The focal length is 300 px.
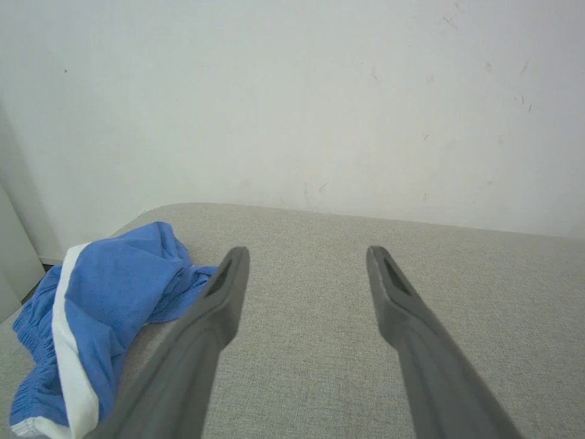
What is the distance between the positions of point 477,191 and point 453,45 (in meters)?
0.297

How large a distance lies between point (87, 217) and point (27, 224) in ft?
0.737

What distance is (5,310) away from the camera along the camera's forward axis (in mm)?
793

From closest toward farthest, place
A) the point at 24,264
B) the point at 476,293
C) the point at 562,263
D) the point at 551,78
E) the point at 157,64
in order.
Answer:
the point at 476,293
the point at 562,263
the point at 551,78
the point at 157,64
the point at 24,264

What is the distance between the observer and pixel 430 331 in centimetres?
6.5

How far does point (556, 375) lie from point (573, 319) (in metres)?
0.089

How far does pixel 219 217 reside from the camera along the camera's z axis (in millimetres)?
511

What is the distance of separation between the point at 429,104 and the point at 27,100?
34.87 inches

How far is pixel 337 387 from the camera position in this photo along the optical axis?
9.65 inches

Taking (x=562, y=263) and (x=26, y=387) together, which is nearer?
(x=26, y=387)

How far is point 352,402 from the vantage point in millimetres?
235

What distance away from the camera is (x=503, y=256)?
0.389 metres

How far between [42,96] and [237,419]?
2.687 feet

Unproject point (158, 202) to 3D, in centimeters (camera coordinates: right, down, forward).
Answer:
(-33.7, -4.4, 78.7)

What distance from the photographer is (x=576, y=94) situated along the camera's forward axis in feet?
1.581

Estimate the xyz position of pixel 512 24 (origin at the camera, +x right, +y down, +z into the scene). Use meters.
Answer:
(0.369, -0.330, 0.455)

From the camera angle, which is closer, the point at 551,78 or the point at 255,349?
the point at 255,349

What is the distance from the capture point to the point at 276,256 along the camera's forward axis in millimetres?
398

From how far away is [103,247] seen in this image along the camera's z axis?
30.8 centimetres

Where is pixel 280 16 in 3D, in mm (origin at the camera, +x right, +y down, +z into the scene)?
(-23, -361, 525)

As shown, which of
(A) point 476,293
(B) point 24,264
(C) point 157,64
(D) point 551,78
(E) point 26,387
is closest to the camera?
(E) point 26,387

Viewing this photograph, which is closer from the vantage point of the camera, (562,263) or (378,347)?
(378,347)

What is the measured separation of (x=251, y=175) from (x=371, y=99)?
1.015 feet
